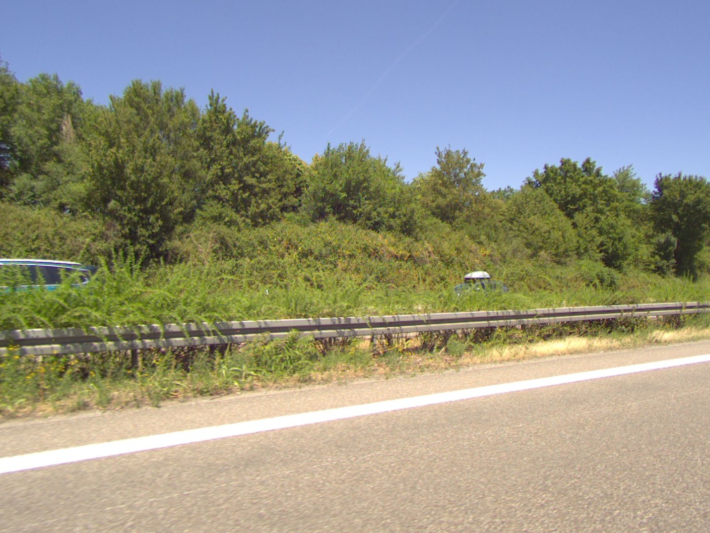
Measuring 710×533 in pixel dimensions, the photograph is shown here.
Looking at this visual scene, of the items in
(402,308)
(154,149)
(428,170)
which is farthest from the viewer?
(428,170)

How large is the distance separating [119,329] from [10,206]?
81.3 feet

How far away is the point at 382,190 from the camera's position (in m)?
42.2

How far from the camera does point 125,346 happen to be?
608cm

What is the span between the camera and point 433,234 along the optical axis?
41.0 m

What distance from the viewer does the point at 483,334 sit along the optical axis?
10323 mm

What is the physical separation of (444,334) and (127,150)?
24575mm

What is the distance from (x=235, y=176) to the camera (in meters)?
36.0

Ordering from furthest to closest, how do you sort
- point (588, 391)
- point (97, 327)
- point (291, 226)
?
point (291, 226), point (588, 391), point (97, 327)

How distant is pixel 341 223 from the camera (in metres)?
39.2

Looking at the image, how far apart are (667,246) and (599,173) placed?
11.1m

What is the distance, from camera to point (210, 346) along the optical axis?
6.98 meters

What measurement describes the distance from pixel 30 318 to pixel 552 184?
2292 inches

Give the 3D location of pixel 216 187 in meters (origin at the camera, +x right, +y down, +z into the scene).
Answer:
(-9.33, -5.07, 32.71)

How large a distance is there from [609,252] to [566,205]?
648cm

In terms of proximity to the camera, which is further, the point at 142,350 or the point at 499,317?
the point at 499,317

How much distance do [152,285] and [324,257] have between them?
28465 mm

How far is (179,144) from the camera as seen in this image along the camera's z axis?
31.2 meters

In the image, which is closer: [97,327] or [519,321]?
[97,327]

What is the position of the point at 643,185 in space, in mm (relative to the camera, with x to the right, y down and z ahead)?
(36491, -9890, 65464)

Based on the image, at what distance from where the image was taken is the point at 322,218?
128 feet

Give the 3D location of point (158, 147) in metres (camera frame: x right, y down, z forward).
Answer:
(-11.31, -6.57, 27.88)

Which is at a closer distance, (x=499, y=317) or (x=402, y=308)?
(x=402, y=308)
